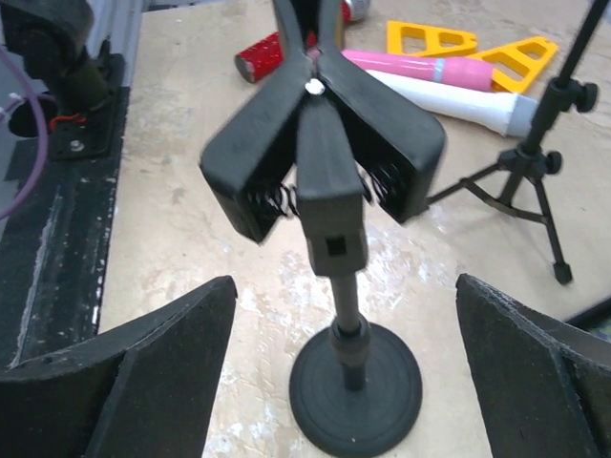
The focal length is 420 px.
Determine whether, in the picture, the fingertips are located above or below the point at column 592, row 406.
above

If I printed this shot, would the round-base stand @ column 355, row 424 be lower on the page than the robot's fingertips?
yes

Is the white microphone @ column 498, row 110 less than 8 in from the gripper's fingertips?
no

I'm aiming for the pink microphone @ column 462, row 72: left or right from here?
right

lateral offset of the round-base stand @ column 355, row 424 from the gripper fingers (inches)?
right by 0.3

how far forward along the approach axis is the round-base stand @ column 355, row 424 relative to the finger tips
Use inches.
1.2

